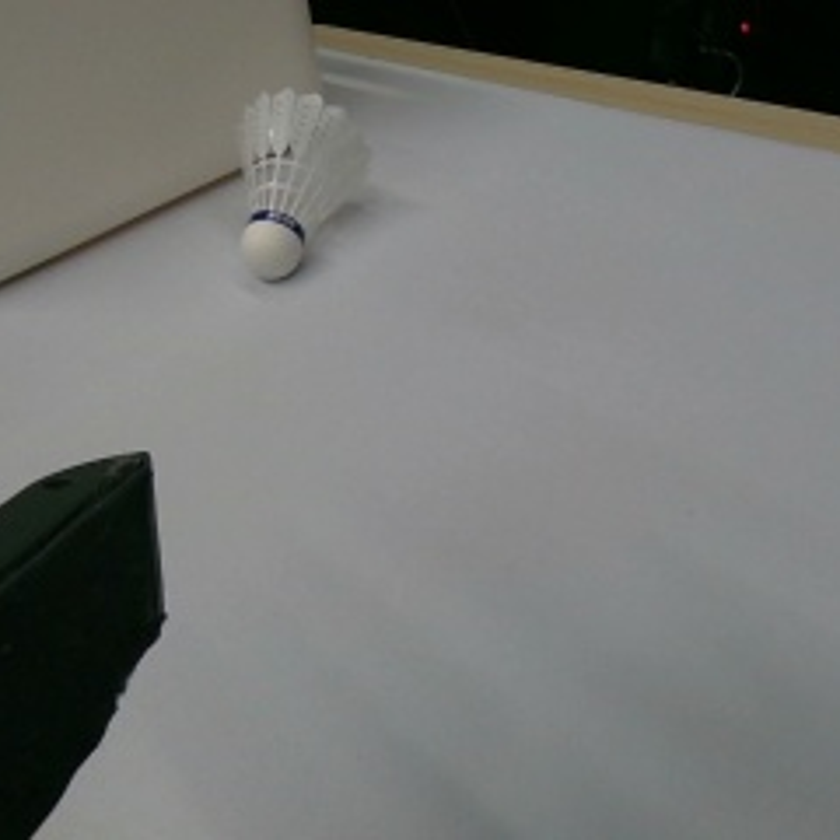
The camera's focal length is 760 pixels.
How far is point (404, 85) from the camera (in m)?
0.50
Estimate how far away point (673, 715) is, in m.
0.17
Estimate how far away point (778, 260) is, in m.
0.30
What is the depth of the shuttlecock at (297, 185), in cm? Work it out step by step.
True size ~ 5.2 cm
Edges: (246, 185), (358, 185)
Apparent size = 358 - 246 = 112 px
Depth = focal length * true size / apparent size = 760 * 5.2 / 112 = 35.3 cm
